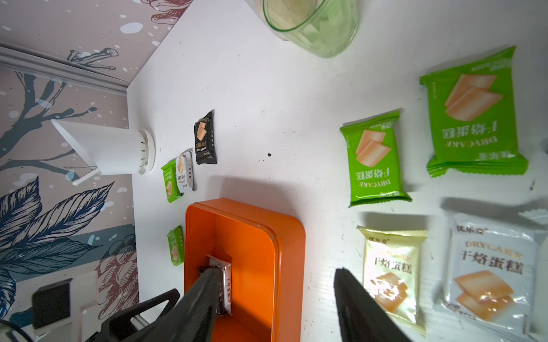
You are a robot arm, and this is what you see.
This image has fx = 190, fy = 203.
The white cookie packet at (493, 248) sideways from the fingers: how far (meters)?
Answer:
right by 0.153 m
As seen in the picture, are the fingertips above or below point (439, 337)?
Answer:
above
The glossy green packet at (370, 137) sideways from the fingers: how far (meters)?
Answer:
right by 0.089 m
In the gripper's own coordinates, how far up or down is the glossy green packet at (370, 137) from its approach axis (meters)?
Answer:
up by 0.032 m
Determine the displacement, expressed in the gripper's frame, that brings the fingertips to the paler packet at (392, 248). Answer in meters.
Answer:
right by 0.105 m, down by 0.048 m, forward by 0.062 m
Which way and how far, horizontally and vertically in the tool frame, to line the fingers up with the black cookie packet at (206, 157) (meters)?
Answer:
left by 0.126 m, down by 0.051 m
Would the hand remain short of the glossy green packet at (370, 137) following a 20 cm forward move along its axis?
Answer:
no
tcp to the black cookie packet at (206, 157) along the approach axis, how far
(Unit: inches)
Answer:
about 10.2 in
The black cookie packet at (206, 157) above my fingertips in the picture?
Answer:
yes
